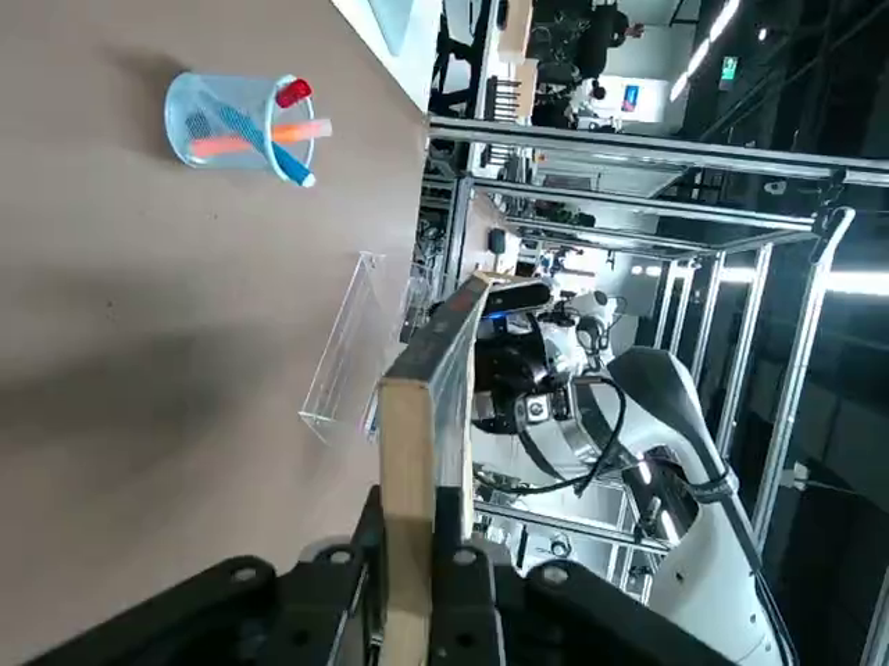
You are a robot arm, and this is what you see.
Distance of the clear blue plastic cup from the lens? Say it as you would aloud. Four hundred seventy-five millimetres.
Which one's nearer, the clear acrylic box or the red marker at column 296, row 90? The red marker.
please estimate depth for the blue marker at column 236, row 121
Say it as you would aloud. Four hundred sixty-four millimetres.
